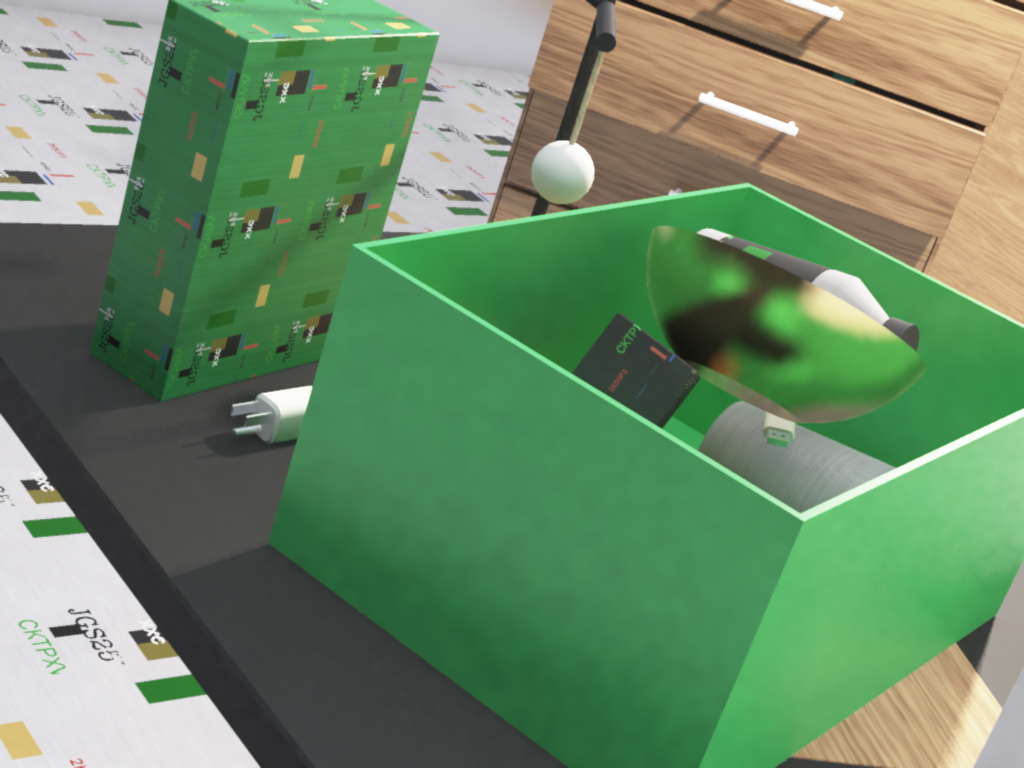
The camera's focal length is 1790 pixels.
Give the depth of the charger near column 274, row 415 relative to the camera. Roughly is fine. 100 centimeters.
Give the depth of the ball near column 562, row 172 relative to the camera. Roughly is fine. 112 centimeters.
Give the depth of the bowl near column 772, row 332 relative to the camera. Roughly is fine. 92 centimeters.
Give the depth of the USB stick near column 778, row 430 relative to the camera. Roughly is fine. 103 centimeters.
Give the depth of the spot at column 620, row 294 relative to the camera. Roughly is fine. 108 centimeters.
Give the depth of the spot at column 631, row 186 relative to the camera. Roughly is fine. 251 centimeters.
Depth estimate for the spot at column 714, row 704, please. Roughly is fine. 77 centimeters.
